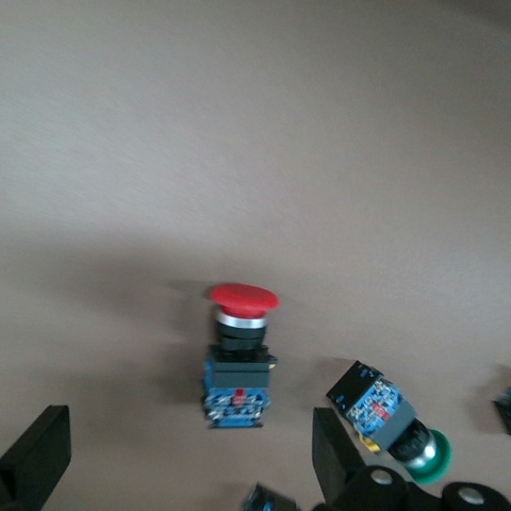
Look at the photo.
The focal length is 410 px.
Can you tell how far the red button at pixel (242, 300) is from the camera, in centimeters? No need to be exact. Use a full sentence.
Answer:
Measured from the camera, the red button at pixel (242, 300) is 24 centimeters away.
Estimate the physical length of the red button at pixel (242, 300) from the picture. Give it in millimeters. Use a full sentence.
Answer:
Tip to tip, the red button at pixel (242, 300) measures about 38 millimeters.
